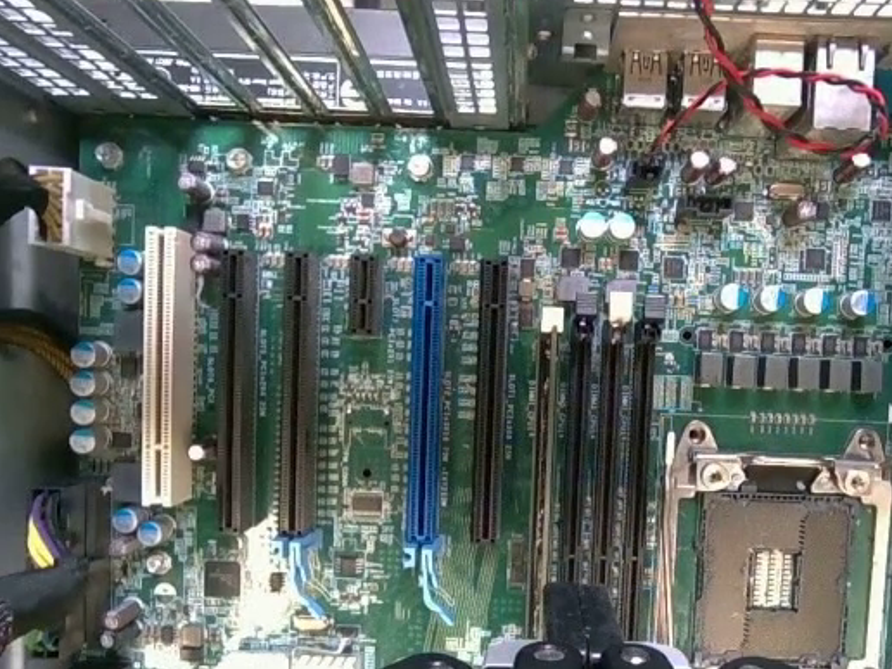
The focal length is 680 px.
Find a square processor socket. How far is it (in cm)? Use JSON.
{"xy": [773, 559], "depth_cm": 22.3}
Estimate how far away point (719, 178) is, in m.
0.211
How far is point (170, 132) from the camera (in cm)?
21.4
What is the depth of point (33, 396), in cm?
20.8
